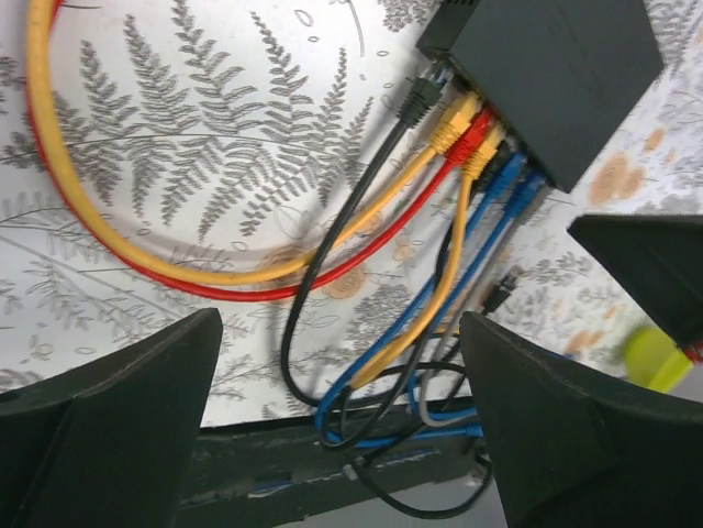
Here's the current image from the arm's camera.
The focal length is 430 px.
- front-most of the switch at pixel (560,66), the worktop at pixel (165,143): worktop
- the surface at (681,39) camera distance (cm): 31.1
- range to the surface at (224,189) (cm): 20.1
- closest between the surface at (344,221) and the surface at (64,429): surface at (64,429)
- distance from camera to the surface at (533,468) (cm): 9.3
- Euclidean the switch at pixel (560,66)–the worktop at pixel (165,143) (cm): 20.7
